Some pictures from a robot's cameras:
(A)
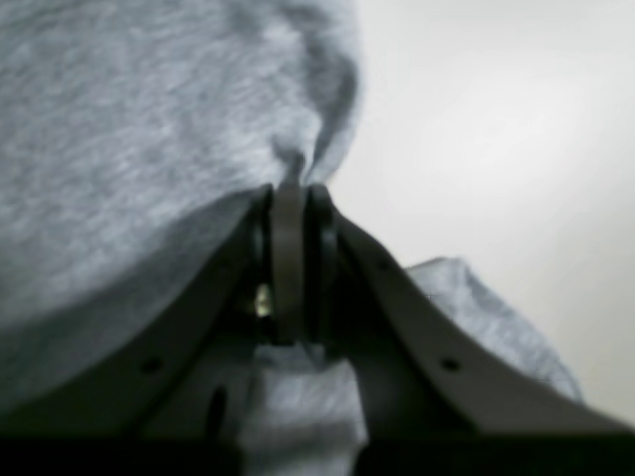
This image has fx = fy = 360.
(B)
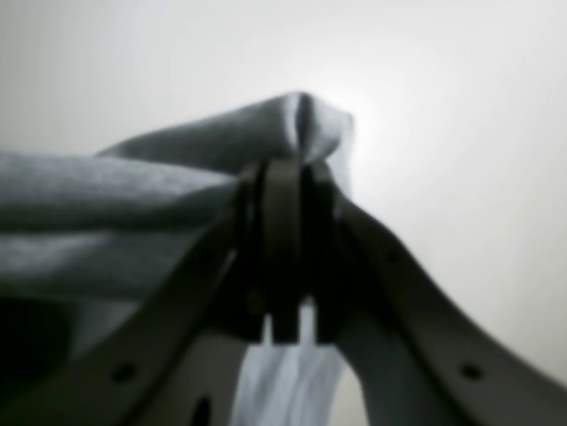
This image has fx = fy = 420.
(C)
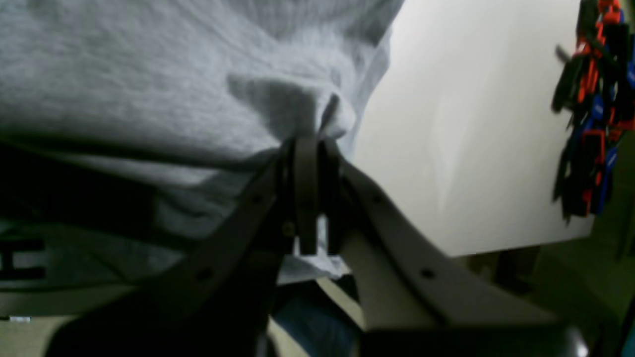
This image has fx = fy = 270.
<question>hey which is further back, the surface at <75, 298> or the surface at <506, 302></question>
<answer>In this photo, of the surface at <75, 298> and the surface at <506, 302>, the more distant one is the surface at <75, 298>.</answer>
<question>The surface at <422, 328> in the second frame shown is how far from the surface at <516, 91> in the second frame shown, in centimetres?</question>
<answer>The surface at <516, 91> in the second frame shown and the surface at <422, 328> in the second frame shown are 41.3 centimetres apart.</answer>
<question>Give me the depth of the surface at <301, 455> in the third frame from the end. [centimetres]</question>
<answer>The surface at <301, 455> in the third frame from the end is at a depth of 11.7 centimetres.</answer>
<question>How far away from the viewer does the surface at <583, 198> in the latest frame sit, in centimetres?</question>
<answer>Along the camera's viewing axis, the surface at <583, 198> in the latest frame is 47.8 centimetres out.</answer>
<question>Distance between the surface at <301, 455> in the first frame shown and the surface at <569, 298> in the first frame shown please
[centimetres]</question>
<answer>The surface at <301, 455> in the first frame shown and the surface at <569, 298> in the first frame shown are 10.2 centimetres apart.</answer>
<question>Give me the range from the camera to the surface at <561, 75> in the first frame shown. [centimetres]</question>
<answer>The surface at <561, 75> in the first frame shown lies at roughly 11.2 centimetres from the camera.</answer>
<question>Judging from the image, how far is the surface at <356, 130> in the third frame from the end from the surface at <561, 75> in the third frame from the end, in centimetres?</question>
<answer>The real-world distance between the surface at <356, 130> in the third frame from the end and the surface at <561, 75> in the third frame from the end is approximately 6.5 centimetres.</answer>
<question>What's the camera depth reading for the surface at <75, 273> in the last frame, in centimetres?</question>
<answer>From the lens, the surface at <75, 273> in the last frame is about 12.9 centimetres away.</answer>
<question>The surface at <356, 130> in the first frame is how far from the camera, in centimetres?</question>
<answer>Looking through the camera, the surface at <356, 130> in the first frame is about 10.8 centimetres away.</answer>
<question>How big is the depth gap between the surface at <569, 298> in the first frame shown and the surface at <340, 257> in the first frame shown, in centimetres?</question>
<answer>The extra depth of the surface at <569, 298> in the first frame shown over the surface at <340, 257> in the first frame shown is 2.9 centimetres.</answer>
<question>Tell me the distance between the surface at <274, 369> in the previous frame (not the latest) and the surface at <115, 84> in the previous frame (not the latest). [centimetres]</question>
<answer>The actual distance between the surface at <274, 369> in the previous frame (not the latest) and the surface at <115, 84> in the previous frame (not the latest) is close to 17.1 centimetres.</answer>
